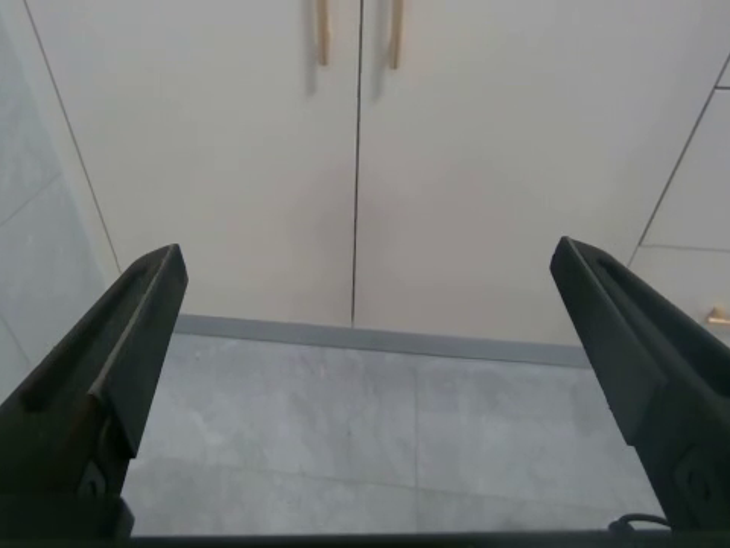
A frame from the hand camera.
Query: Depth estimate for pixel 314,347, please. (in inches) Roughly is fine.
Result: around 38 inches
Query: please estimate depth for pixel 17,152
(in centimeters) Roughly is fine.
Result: around 59 centimeters
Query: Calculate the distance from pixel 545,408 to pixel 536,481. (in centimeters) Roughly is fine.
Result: around 15 centimeters
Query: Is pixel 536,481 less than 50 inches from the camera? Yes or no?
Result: yes
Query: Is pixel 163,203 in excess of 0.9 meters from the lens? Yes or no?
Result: no
